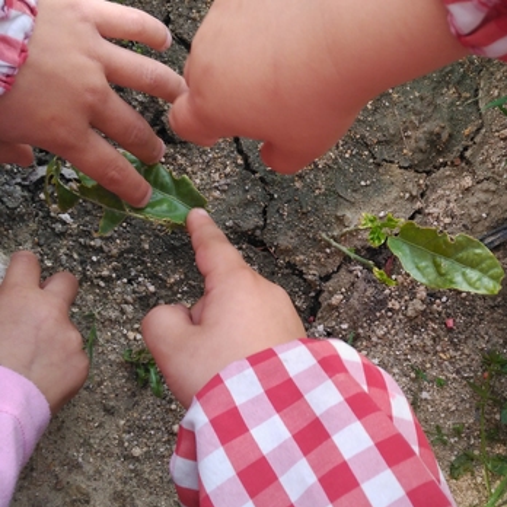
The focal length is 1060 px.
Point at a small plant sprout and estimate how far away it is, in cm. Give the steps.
Position in the image: (430, 255)
Endpoints: (322, 235), (501, 277)
Span in the image = sqrt((501 - 322)^2 + (277 - 235)^2) = 184 px
Physical span: about 11.8 cm
Distance from the camera = focal length * physical span / span in the image = 1060 * 11.8 / 184 = 68.0 cm
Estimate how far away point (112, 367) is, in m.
0.676
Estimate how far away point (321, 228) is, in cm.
71.2
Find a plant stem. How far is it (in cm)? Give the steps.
Position in the image: (348, 252)
Endpoints: (321, 235), (375, 267)
Span in the image = sqrt((375 - 321)^2 + (267 - 235)^2) = 63 px
Physical span: about 4.2 cm
Distance from the camera = focal length * physical span / span in the image = 1060 * 4.2 / 63 = 70.7 cm
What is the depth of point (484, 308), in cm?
71.3
